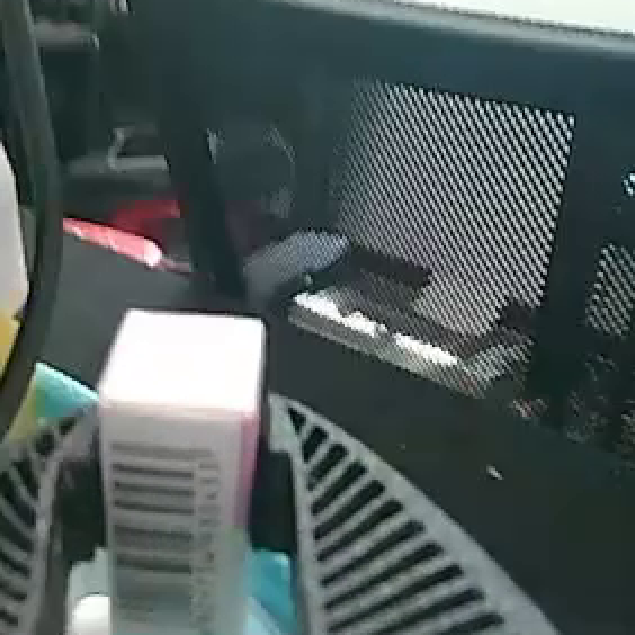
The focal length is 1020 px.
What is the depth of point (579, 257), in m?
0.480
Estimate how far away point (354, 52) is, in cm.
47.7
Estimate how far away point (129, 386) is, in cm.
11.7
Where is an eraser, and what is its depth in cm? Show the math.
Position in the image: (176, 521)
Endpoints: (105, 523), (248, 534)
Span in pixels = √((248 - 105)² + (534 - 523)²) = 143 px
Physical span ≈ 1.7 cm
Distance = focal length · physical span / span in pixels = 1020 · 1.7 / 143 = 12.1 cm
